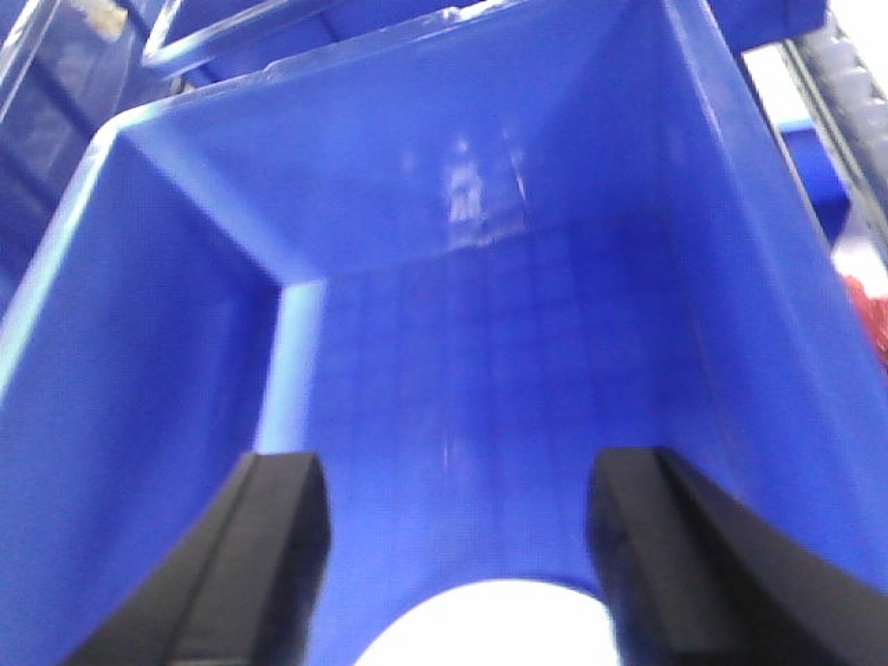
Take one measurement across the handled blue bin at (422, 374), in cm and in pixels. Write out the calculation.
Real size ≈ 31.2 cm
Edges: (376, 34), (452, 586)
Size in pixels = √((452 − 376)² + (586 − 34)²) = 557 px
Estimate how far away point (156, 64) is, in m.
0.486
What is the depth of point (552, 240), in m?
0.484
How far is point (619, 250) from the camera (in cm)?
45.6
